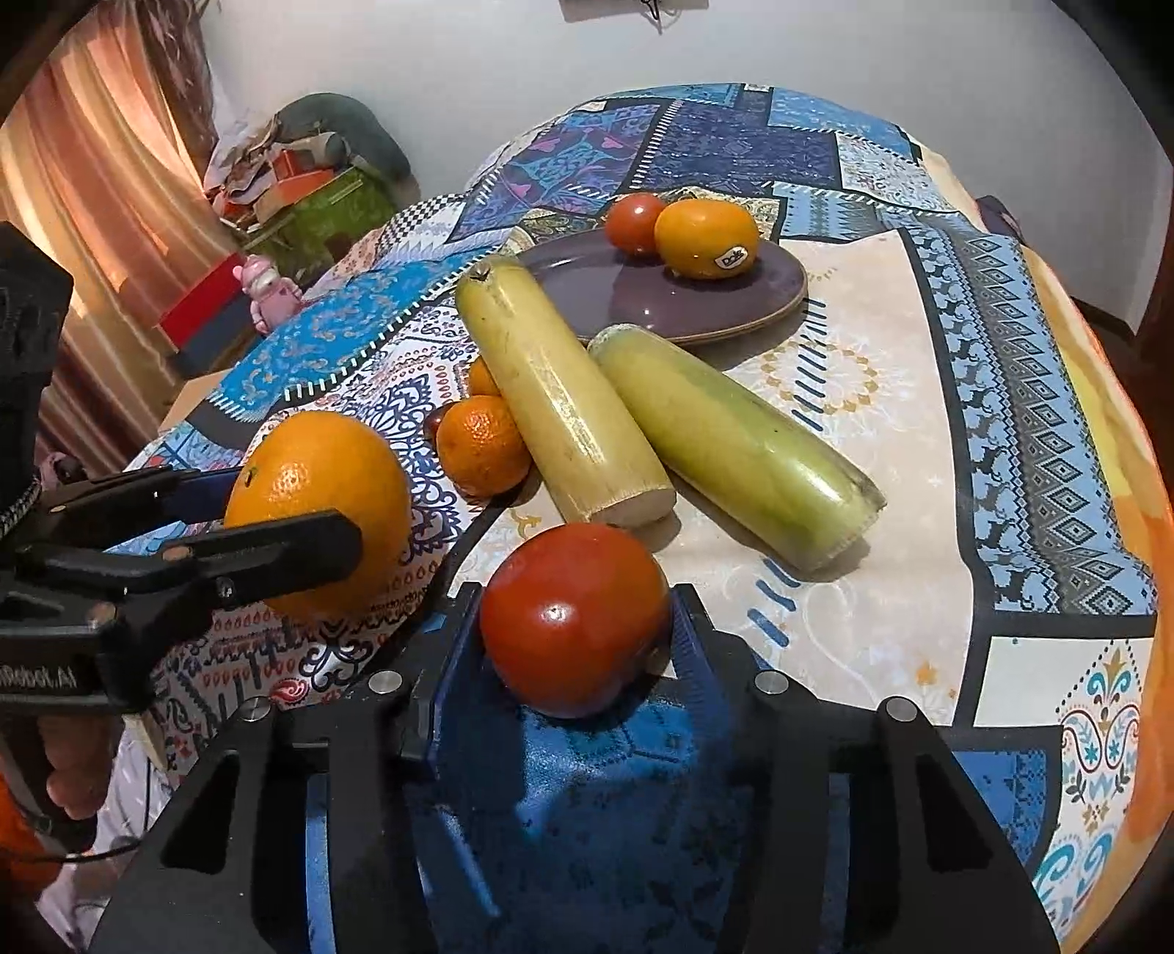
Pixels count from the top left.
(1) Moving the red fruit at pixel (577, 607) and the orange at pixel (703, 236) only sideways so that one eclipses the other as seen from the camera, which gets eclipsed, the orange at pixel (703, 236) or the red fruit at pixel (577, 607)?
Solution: The orange.
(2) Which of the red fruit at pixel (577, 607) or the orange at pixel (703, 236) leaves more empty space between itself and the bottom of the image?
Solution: The orange.
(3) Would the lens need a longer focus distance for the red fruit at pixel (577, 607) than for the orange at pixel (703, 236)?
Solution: No.
